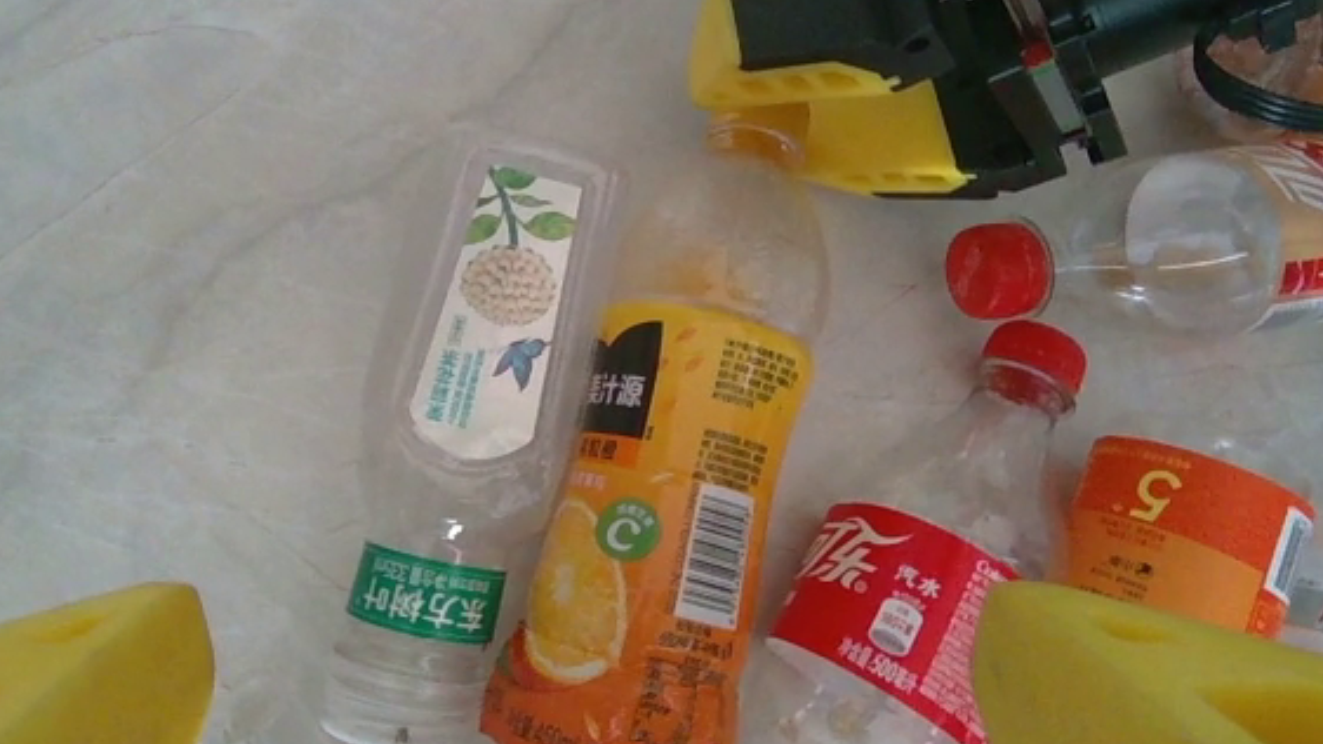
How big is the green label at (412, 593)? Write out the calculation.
Actual span ≈ 3.7 cm
Edge pixels: (355, 581), (497, 612)
Span in the image = √((497 - 355)² + (612 - 581)²) = 145 px
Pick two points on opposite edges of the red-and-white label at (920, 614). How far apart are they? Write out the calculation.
Actual span ≈ 4.4 cm
Edge pixels: (879, 688), (964, 539)
Span in the image = √((964 - 879)² + (688 - 539)²) = 172 px
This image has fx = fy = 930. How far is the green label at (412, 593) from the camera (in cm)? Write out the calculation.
Distance from the camera = focal length · actual span / span in the image = 930 · 3.7 / 145 = 23.7 cm
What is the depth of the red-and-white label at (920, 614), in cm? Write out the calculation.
Distance from the camera = focal length · actual span / span in the image = 930 · 4.4 / 172 = 23.8 cm
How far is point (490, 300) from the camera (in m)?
0.237
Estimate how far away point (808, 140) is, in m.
0.285
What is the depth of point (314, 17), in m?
0.314
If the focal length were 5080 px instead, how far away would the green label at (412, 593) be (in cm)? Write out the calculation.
Distance from the camera = focal length · actual span / span in the image = 5080 · 3.7 / 145 = 129.6 cm
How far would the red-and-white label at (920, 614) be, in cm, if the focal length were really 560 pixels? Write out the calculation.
Distance from the camera = focal length · actual span / span in the image = 560 · 4.4 / 172 = 14.3 cm
